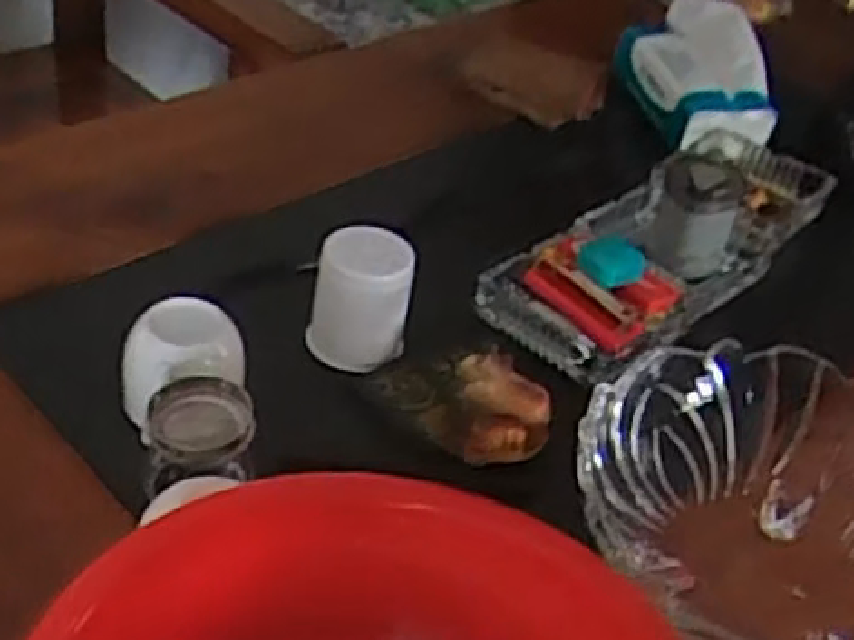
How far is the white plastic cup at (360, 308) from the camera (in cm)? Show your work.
Endpoints: (373, 224), (346, 372)
Physical size ≈ 10.4 cm
Apparent size = √((373 - 346)² + (372 - 224)²) = 150 px
Focal length ≈ 1110 px
Depth = focal length × physical size / apparent size = 1110 × 10.4 / 150 = 77.0 cm
